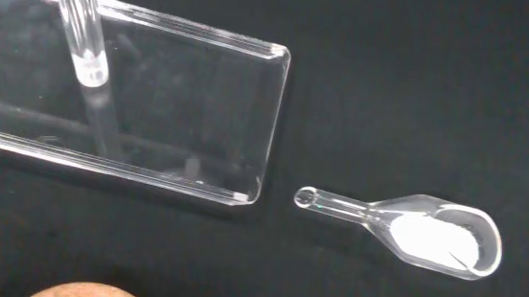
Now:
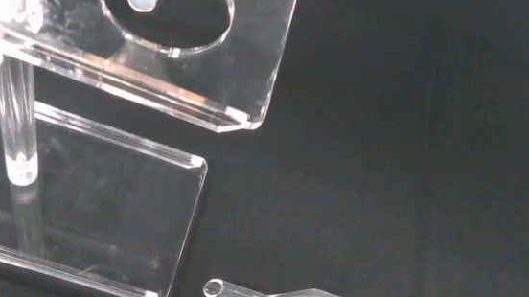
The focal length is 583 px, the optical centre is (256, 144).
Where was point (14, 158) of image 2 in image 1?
[81, 56]
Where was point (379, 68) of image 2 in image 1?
out of view
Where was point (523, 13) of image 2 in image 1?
out of view
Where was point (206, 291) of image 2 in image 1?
[298, 200]
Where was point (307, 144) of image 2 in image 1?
[405, 30]
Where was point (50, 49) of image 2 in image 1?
out of view
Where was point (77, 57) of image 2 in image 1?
out of view
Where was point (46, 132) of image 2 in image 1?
[112, 29]
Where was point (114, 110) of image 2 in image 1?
[184, 2]
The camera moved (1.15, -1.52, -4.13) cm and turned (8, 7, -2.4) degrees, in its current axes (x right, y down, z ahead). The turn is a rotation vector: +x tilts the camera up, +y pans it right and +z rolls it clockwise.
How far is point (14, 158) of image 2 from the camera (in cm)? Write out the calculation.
Same point in image 1: (81, 56)
Lens distortion: small
Corrected for the turn = (81, 56) rotated by (-8, -7, 2.4) degrees = (5, 127)
Disparity in y = 127 - 158 = -31 px
Pixels from centre = 127 - 144 = -17 px
Depth = (focal length * move down - pixels from centre * move ahead) / disparity = (583 * (-1.52) - (-17) * (-4.13)) / (-31) = (-886.16 - 70.21) / (-31) = -956.37 / (-31) = 30.9 cm
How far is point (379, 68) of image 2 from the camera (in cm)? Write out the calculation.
Same point in image 1: out of view, so can't triangulate
Estimated depth: about 46.6 cm
